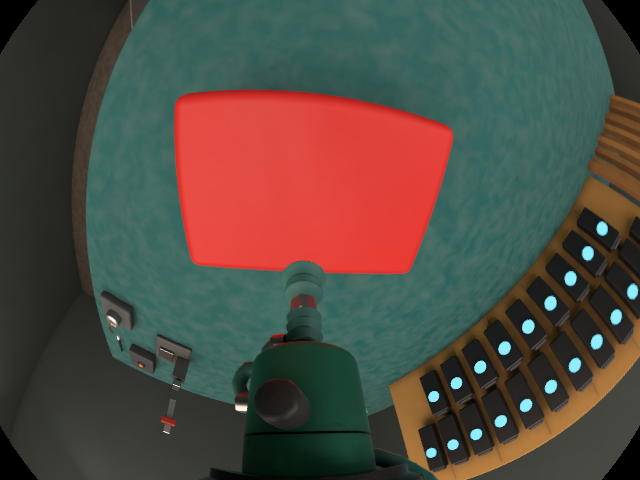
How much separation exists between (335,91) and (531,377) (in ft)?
3.37

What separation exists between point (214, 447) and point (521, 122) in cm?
279.4

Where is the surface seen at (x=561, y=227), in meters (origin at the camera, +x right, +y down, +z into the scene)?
(0.980, -0.051, 0.519)

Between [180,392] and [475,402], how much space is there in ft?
7.67

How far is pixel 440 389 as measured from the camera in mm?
684

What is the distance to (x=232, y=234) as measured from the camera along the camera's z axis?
248mm

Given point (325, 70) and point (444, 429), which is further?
point (444, 429)

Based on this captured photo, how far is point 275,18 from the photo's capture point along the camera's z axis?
8.83 inches

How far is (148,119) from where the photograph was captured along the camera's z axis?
0.28 metres

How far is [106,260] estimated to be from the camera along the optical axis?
41.8 centimetres

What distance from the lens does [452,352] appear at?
0.78 m

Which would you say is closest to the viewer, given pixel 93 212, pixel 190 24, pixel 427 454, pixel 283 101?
pixel 283 101

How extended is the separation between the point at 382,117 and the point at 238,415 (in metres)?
2.58

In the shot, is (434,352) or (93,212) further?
(434,352)

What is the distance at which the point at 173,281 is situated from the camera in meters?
0.47

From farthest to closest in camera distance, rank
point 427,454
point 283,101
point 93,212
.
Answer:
point 427,454
point 93,212
point 283,101

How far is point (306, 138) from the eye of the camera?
0.660 feet

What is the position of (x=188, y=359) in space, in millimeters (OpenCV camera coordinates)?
(-497, 451, 656)

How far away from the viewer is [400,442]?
147.3cm

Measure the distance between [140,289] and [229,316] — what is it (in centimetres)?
28.1

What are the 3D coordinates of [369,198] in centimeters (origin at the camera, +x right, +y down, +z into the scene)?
(5.5, -4.6, 24.1)

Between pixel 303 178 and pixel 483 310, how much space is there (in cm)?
90.0

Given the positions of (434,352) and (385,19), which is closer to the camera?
(385,19)
